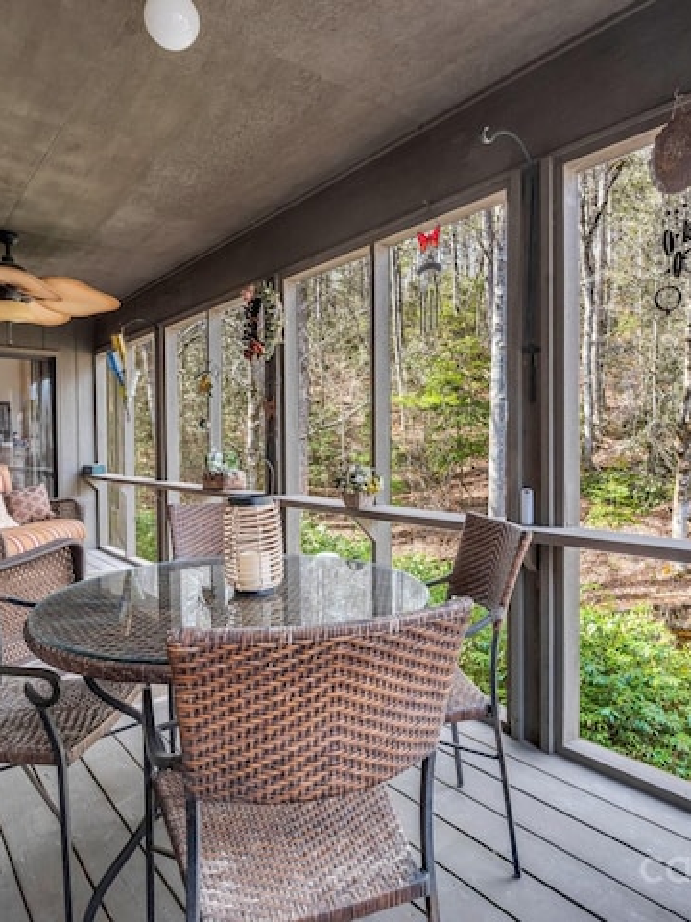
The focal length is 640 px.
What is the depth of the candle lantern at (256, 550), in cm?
184.0
